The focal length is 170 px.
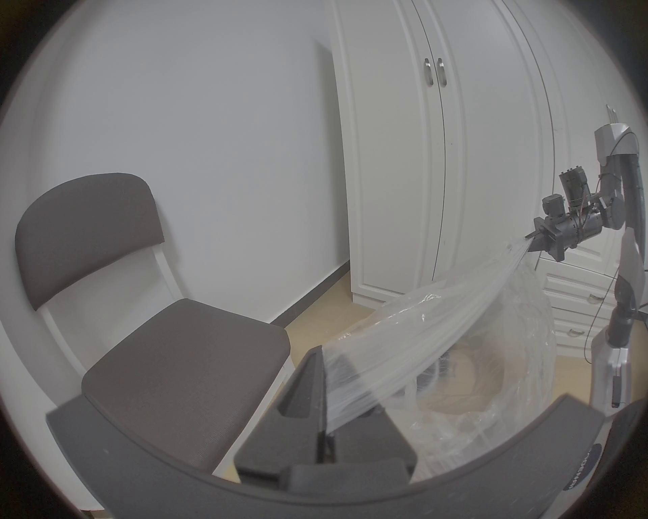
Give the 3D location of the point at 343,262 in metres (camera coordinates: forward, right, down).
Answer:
(1.247, 0.136, 0.017)

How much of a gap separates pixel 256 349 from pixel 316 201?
2.610 feet

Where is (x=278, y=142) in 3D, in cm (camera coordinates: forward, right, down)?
(62.9, -19.3, -49.1)

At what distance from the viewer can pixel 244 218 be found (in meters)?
0.596

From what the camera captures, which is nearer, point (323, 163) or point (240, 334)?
point (240, 334)

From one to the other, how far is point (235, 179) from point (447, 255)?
824mm

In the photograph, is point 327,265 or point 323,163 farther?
point 327,265

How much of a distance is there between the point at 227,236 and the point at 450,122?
847mm

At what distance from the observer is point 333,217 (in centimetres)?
105.1

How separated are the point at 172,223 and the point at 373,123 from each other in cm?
76.1

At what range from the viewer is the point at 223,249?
0.549m

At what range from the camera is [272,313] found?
2.582 ft

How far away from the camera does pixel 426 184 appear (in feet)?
1.748

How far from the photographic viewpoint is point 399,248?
0.694m

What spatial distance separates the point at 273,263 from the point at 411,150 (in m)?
0.702

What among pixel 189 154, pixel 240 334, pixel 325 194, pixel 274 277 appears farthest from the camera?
pixel 325 194

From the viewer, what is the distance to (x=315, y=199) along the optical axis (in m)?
0.888

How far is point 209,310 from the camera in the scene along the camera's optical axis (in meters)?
0.343

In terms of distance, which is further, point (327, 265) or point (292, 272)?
point (327, 265)

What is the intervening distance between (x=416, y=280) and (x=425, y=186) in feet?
1.269

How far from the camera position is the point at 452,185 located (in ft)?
1.581

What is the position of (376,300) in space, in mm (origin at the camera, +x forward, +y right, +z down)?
(884, 272, 213)

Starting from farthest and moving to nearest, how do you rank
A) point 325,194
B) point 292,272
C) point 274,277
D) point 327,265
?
point 327,265 > point 325,194 > point 292,272 > point 274,277
